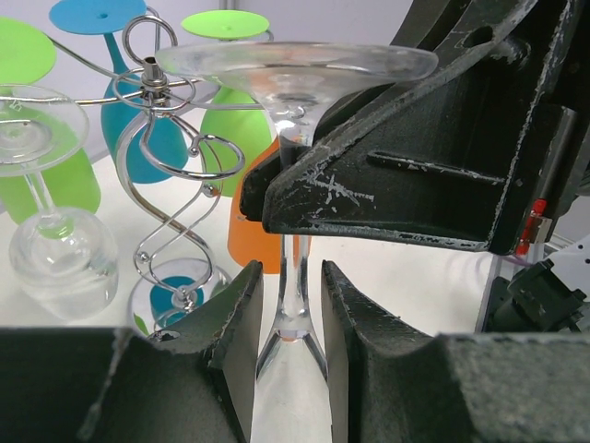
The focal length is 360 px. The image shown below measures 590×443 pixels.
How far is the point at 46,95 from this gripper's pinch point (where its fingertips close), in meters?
0.18

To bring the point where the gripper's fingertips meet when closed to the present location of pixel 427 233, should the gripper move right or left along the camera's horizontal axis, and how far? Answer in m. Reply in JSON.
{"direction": "right", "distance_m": 0.042}

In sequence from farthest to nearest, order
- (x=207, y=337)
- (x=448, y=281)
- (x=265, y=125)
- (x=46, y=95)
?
(x=448, y=281)
(x=265, y=125)
(x=46, y=95)
(x=207, y=337)

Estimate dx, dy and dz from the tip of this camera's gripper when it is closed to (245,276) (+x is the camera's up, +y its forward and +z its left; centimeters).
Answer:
(0.1, -2.7, 1.7)

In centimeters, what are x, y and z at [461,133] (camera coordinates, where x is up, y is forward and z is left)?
(3.0, 11.8, -5.4)

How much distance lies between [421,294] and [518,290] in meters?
0.14

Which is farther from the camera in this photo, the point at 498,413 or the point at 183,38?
the point at 183,38

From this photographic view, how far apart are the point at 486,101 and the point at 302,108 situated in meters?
0.07

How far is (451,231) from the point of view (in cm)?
12.2

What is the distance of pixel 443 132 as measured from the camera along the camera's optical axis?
11.4 cm

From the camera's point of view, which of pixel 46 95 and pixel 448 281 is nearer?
pixel 46 95

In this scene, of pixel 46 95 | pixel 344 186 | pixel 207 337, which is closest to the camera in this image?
pixel 207 337

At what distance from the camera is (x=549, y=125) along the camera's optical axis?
109 millimetres

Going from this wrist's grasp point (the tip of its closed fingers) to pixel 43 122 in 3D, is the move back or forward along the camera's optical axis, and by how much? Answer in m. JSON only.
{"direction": "forward", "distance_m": 0.049}

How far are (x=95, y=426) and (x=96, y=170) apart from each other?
716 mm

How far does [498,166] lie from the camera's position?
4.58 inches

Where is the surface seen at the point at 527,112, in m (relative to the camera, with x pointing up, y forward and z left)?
(0.035, 0.109, -0.071)

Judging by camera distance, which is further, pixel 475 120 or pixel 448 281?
pixel 448 281

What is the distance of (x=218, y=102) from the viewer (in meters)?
0.34

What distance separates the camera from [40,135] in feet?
0.63

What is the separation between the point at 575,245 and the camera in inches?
16.64

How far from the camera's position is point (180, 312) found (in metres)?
0.47

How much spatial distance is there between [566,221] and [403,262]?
0.38 meters

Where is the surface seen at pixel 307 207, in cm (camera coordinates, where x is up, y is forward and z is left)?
(0.5, 10.0, -0.3)

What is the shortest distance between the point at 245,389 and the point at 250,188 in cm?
5.4

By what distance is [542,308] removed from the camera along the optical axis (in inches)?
17.64

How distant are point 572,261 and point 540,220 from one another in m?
0.40
